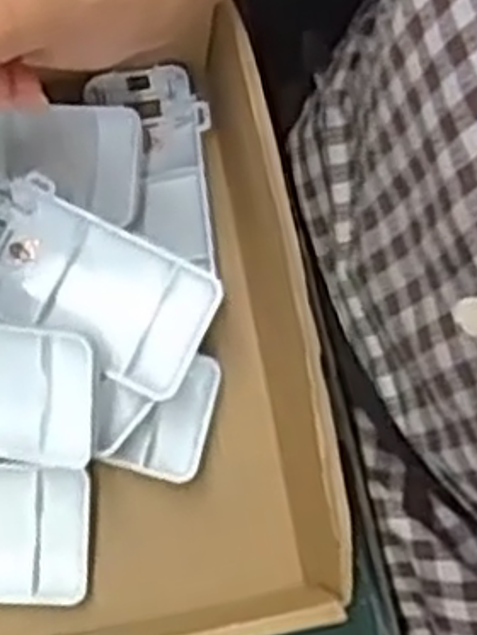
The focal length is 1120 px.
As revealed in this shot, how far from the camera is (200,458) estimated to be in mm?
396

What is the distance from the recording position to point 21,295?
15.15 inches

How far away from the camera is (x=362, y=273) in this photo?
16.38 inches

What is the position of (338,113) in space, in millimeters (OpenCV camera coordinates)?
(40, -82, 446)

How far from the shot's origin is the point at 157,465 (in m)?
0.39

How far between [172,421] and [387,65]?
14.1 cm

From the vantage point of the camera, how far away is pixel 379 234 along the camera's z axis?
0.40 metres

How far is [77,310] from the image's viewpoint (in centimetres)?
38.4

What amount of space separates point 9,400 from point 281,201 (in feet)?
0.36

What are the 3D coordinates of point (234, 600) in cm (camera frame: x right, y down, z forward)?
(-0.2, 9.3, 39.7)

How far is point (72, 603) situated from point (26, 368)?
0.08 meters

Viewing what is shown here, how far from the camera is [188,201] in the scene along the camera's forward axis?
0.42 metres

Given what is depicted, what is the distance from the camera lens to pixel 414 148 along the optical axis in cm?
35.2

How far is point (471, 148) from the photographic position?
1.038 feet

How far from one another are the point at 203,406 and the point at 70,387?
0.06 meters

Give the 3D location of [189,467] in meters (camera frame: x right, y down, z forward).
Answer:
(-0.017, 0.050, 0.394)
